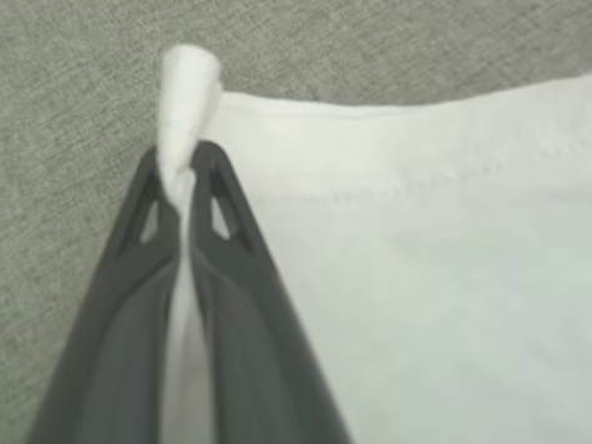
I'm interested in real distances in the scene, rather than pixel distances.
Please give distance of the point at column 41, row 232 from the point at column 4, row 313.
It's about 19 millimeters.
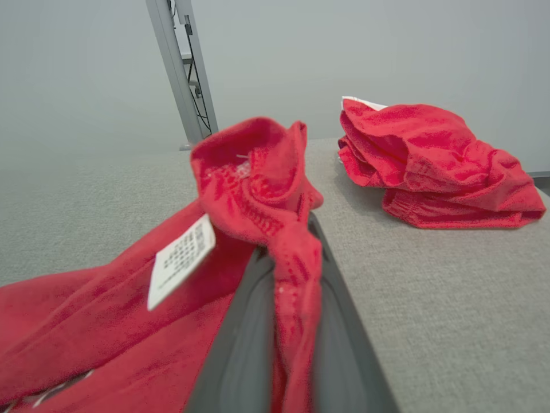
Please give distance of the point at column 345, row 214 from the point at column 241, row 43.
It's about 492 millimeters.
